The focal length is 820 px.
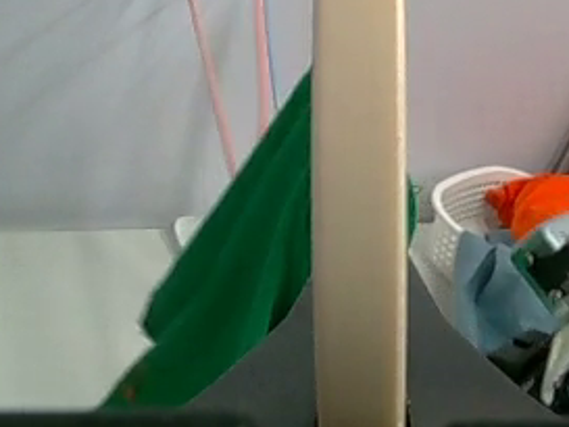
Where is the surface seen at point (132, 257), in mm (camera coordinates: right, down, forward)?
(-158, 45, 886)

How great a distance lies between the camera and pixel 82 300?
816 mm

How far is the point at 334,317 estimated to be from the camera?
0.226ft

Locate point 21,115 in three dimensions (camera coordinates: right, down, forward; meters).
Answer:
(-0.248, -0.095, 0.803)

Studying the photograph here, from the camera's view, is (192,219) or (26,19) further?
(192,219)

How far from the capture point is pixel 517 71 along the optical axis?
103.1cm

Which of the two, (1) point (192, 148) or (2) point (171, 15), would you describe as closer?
(2) point (171, 15)

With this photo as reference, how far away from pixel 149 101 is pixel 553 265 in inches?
22.72

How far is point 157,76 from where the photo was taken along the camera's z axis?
2.722 ft

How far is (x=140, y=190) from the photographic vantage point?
91.5cm

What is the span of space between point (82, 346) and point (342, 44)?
2.418ft

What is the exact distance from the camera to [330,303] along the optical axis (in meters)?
0.069

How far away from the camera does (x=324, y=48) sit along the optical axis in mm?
69

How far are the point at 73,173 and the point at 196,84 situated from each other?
0.157 meters

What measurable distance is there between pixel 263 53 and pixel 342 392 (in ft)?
2.650

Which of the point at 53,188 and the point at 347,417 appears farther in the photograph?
the point at 53,188

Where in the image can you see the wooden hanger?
(359, 82)

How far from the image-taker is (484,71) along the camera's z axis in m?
1.007
